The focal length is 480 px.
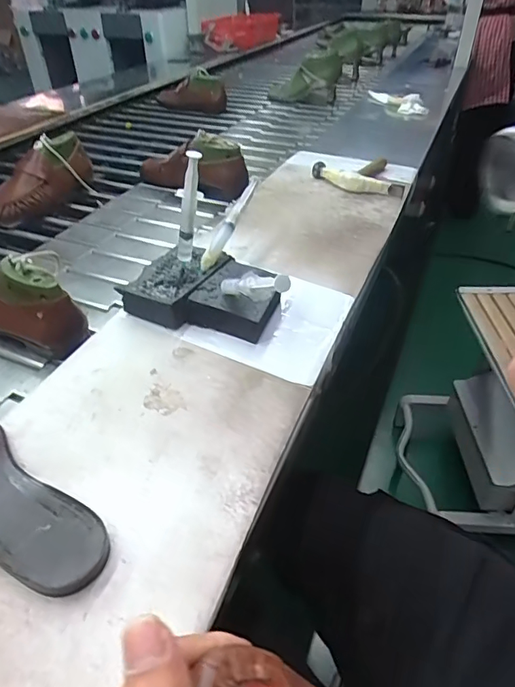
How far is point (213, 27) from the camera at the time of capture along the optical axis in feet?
7.250

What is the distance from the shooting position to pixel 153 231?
84.5 centimetres

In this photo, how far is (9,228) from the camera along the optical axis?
33.28 inches

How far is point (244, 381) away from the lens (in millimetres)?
478

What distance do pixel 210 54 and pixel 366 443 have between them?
189.4 cm

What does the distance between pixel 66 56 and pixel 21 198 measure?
191.8cm

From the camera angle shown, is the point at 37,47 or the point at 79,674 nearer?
the point at 79,674

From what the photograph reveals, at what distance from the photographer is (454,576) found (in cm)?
46.6

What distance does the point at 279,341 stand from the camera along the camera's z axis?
52.1cm

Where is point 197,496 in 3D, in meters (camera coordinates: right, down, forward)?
(-0.048, 0.121, 0.377)

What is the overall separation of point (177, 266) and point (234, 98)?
127.9 centimetres

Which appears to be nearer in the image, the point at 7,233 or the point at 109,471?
the point at 109,471

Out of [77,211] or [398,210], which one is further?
[77,211]

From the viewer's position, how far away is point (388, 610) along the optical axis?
0.461 metres

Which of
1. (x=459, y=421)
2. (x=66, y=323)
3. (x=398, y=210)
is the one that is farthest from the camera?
(x=459, y=421)

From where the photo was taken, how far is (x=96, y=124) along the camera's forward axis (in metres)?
1.406

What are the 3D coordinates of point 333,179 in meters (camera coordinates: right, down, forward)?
(0.137, -0.293, 0.855)

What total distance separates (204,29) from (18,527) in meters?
2.449

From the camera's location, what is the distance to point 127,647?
18.1cm

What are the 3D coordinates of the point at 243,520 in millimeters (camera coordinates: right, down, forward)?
(-11, 135, 364)

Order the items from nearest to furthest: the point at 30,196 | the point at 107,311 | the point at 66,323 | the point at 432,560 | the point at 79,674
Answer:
the point at 79,674, the point at 432,560, the point at 66,323, the point at 107,311, the point at 30,196

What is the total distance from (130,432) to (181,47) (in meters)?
2.229

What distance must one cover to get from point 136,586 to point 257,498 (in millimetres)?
106
